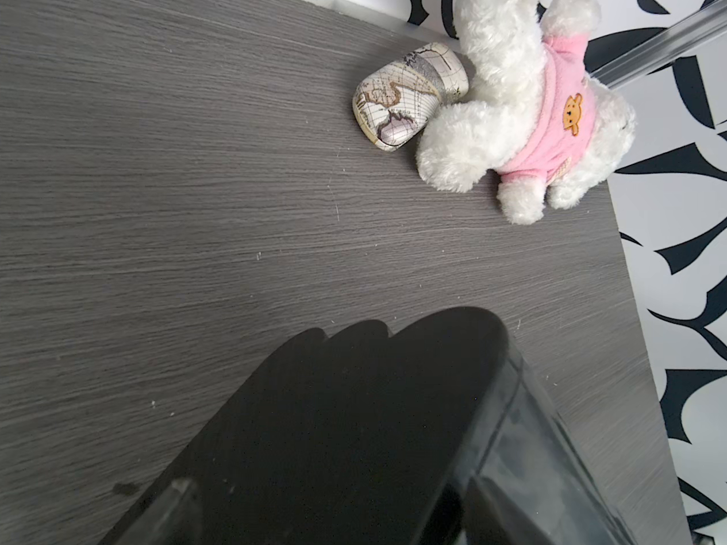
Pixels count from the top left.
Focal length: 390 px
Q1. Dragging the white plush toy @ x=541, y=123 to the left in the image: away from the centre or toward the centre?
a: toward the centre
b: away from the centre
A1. a

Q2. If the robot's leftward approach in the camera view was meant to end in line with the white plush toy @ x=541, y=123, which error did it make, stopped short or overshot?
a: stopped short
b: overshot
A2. b

